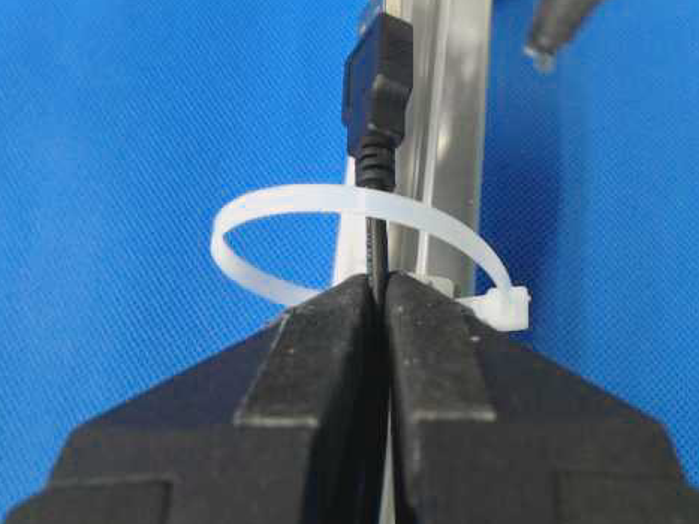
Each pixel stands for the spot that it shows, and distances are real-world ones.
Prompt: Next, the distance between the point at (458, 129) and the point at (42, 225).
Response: 10 centimetres.

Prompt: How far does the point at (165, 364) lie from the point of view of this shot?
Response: 21 centimetres.

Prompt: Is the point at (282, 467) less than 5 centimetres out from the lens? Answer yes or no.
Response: No.

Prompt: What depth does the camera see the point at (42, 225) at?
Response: 23 centimetres.

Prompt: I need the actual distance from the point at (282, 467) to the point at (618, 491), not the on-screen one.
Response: 3 centimetres.

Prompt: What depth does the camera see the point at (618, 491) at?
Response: 7 centimetres.

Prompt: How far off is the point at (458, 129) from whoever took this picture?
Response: 22 centimetres.

